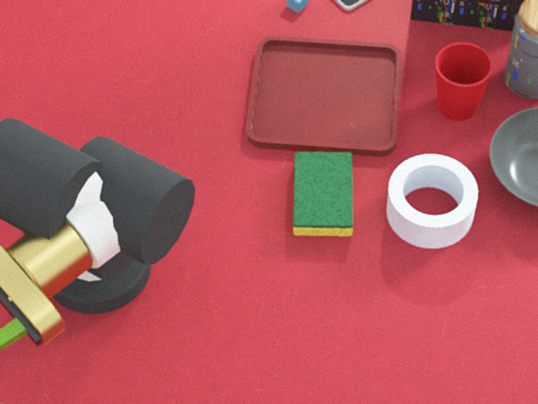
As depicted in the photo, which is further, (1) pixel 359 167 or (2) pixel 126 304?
(1) pixel 359 167

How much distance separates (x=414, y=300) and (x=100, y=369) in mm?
383

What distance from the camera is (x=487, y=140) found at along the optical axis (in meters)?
1.742

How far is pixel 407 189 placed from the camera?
5.530ft

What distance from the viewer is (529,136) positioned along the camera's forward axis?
1.728 m

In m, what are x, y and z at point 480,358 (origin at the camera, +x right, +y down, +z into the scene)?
(0.247, 0.182, 1.564)

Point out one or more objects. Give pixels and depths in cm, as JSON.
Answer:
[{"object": "cup", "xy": [463, 71], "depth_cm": 175.8}, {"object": "tray", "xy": [325, 96], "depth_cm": 178.3}]

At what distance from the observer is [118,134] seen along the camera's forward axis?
175.5 cm

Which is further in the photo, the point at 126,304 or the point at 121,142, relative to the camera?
the point at 121,142

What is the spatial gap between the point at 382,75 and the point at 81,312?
52.4 cm

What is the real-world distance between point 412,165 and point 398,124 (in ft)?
0.369

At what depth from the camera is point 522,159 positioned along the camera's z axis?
1.719 m

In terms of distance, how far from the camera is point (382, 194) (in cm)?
169.6

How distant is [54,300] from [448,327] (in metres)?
0.474

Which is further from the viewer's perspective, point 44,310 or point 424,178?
point 424,178

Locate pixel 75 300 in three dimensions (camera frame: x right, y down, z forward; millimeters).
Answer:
(-229, 117, 1578)

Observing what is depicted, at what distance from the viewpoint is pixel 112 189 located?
137.8cm

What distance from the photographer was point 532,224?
1668mm
